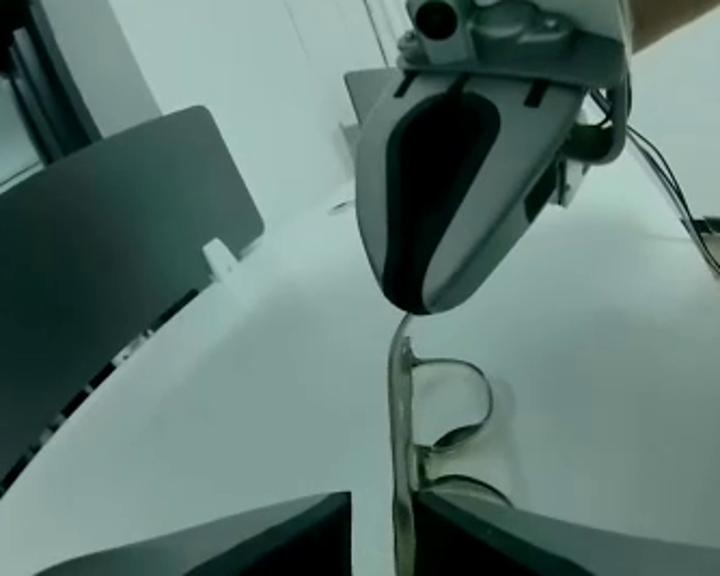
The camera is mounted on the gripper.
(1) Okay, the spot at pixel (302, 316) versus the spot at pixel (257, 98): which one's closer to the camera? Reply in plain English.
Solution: the spot at pixel (302, 316)
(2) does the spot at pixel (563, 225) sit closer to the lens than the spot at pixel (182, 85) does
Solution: Yes.
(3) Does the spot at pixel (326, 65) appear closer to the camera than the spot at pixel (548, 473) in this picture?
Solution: No.
